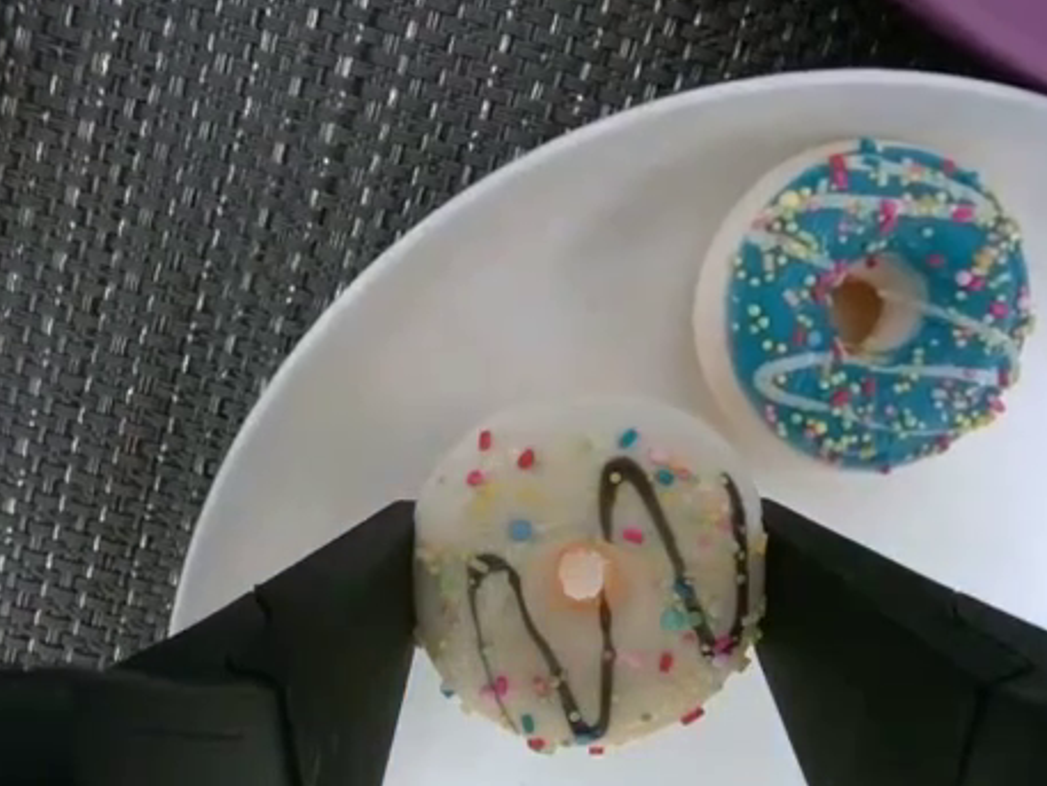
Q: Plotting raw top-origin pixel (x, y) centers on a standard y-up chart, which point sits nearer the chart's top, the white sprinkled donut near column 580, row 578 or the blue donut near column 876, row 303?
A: the white sprinkled donut
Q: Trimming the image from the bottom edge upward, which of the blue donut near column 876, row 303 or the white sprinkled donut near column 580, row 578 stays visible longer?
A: the blue donut
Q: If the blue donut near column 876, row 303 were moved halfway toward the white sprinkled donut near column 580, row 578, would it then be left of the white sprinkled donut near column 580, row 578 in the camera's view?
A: no
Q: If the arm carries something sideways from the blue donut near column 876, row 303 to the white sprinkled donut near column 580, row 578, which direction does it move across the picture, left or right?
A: left
